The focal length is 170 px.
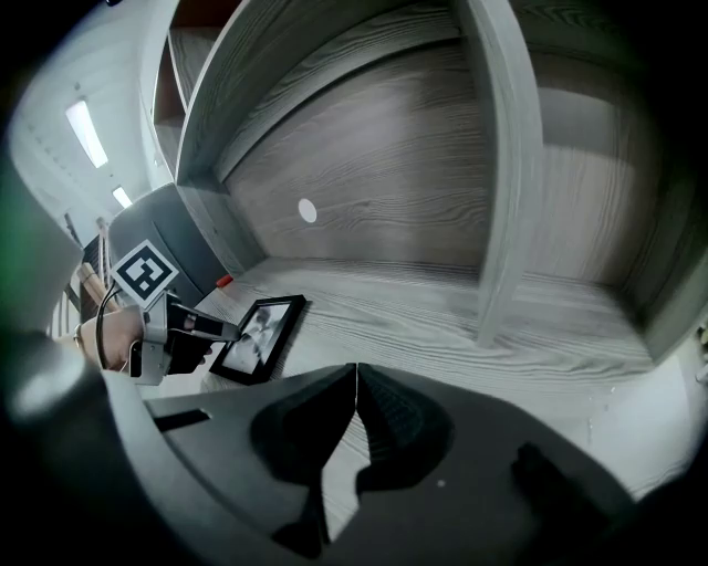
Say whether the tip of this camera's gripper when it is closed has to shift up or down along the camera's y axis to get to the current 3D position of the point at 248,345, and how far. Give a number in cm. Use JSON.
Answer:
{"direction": "down", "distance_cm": 3.8}

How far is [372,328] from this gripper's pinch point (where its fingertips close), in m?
0.087

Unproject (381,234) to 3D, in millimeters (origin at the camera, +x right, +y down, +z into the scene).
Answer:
(39, -78, 263)

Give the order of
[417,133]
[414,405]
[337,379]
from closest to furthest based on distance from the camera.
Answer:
[414,405] → [337,379] → [417,133]

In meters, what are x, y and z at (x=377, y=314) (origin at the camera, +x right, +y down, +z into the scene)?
(0.026, 0.040, 0.205)

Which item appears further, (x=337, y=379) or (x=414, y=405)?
(x=337, y=379)

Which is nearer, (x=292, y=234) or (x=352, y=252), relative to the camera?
(x=352, y=252)

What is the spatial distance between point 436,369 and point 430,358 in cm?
1.2

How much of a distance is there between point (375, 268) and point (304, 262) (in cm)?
19.3

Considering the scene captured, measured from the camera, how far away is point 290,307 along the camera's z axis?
243 millimetres

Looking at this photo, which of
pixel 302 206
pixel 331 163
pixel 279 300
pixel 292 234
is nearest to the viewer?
pixel 331 163

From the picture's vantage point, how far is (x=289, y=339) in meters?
0.211

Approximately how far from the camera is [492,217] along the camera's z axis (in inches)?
4.82

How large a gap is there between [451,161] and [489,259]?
116 millimetres

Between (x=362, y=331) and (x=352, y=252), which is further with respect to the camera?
(x=352, y=252)

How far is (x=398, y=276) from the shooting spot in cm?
25.0

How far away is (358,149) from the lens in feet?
0.619

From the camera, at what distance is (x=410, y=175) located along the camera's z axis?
182 mm

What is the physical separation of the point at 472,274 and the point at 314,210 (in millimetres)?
287

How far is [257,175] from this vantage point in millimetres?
302

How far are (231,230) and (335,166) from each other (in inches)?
16.31

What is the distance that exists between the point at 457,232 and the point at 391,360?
0.181 meters

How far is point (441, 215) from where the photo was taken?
0.195 m

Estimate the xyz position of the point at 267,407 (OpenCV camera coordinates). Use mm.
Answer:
(-36, 49, 52)

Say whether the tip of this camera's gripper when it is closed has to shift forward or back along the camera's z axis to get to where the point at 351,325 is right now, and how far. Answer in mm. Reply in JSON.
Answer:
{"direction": "forward", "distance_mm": 96}

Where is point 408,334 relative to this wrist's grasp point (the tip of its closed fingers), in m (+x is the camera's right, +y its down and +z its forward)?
(0.062, 0.002, 0.064)

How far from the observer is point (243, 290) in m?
0.380
